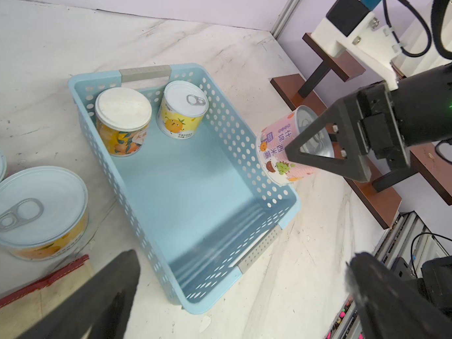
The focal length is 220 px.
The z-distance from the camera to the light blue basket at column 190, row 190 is 35.4 cm.
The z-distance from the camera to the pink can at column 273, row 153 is 24.9 cm.
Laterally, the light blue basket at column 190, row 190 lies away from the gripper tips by 9.1 cm left.
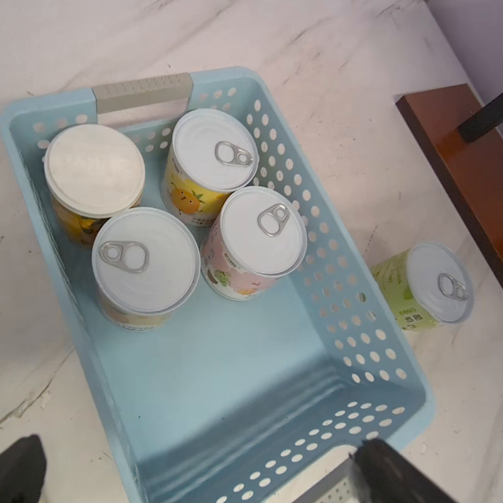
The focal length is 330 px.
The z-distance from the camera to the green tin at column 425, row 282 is 29.8 cm.
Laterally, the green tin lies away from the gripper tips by 20.3 cm right.
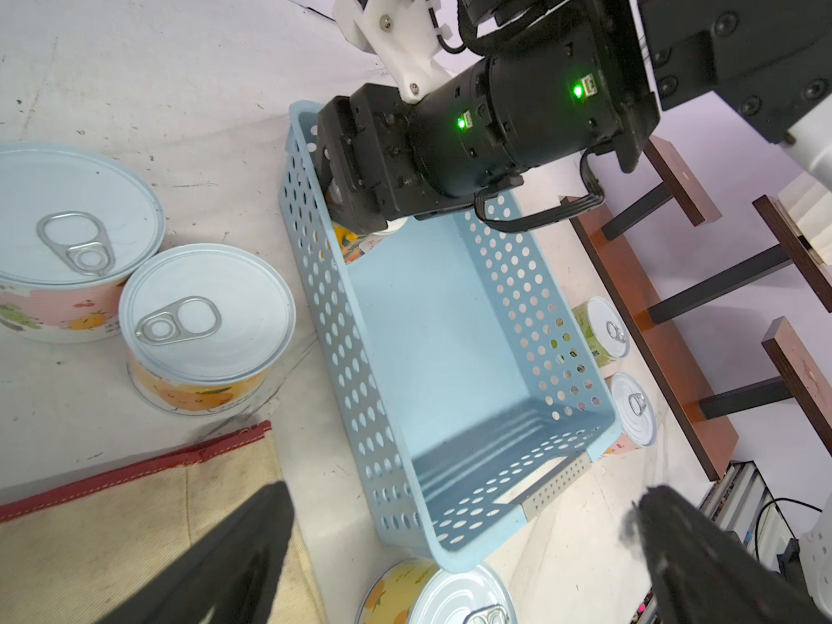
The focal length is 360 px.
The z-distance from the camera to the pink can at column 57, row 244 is 16.2 cm.
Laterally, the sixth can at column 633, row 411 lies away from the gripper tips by 17.3 cm right.
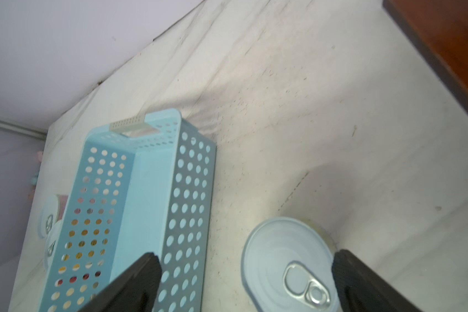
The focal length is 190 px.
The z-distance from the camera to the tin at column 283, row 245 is 14.7 cm.
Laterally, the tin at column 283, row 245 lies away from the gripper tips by 3.0 cm right.
